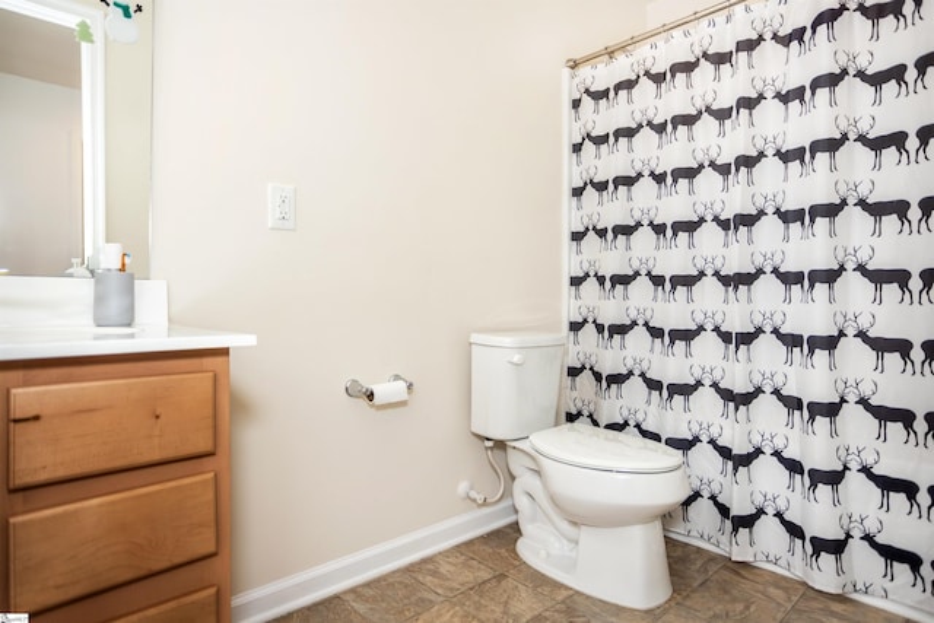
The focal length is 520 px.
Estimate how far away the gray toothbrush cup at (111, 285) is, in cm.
116.8
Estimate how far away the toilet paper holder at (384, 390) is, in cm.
162.6
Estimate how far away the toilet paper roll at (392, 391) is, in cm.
165.3
